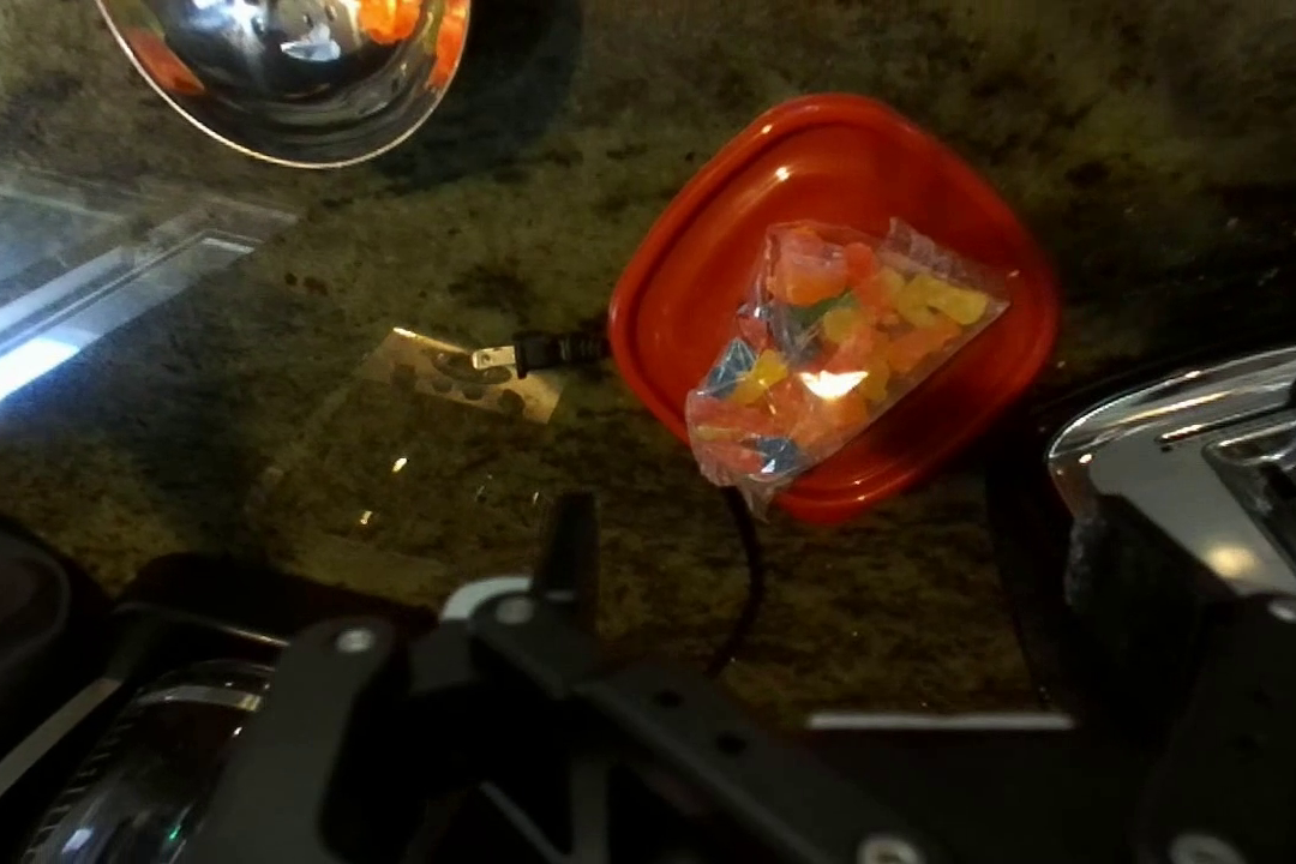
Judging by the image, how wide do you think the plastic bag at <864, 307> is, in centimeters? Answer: Side to side, the width of the plastic bag at <864, 307> is about 7.2 centimeters.
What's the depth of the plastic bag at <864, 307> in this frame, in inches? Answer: Along the camera's viewing axis, the plastic bag at <864, 307> is 12.4 inches out.
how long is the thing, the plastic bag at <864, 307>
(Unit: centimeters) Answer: Taking its longest dimension, the plastic bag at <864, 307> measures about 11.4 centimeters.
